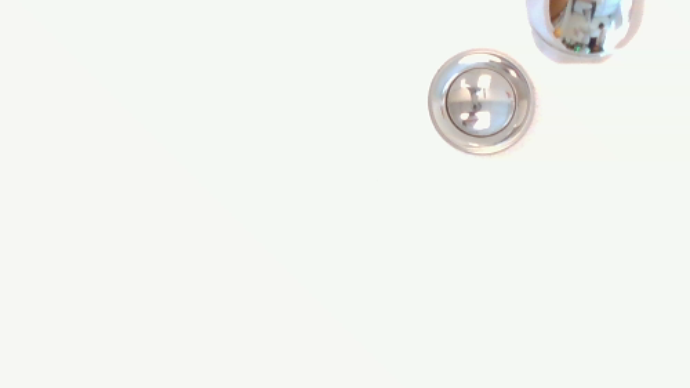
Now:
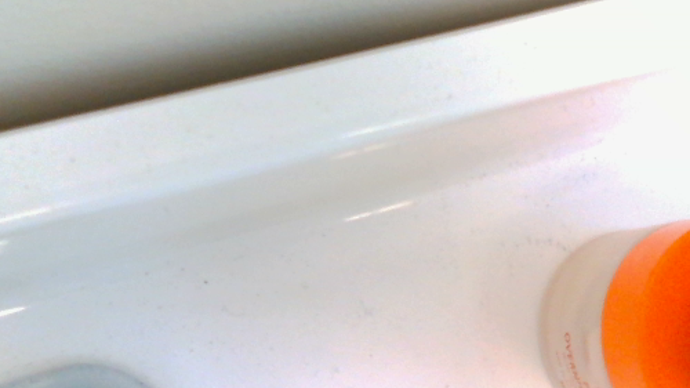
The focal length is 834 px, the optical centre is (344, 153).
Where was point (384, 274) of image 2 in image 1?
out of view
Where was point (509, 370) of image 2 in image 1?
out of view
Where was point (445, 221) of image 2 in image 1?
out of view
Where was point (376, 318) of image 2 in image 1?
out of view
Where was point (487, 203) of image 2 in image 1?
out of view
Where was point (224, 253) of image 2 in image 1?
out of view
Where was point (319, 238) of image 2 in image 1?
out of view
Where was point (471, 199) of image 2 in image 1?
out of view
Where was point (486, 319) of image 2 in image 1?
out of view
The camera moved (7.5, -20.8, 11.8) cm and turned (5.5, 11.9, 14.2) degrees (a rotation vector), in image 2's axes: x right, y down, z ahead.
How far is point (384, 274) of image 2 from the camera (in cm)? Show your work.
In image 1: out of view, so can't triangulate
Estimated depth ≈ 23.3 cm
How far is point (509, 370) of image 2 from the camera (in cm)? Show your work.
In image 1: out of view, so can't triangulate
Estimated depth ≈ 23.3 cm
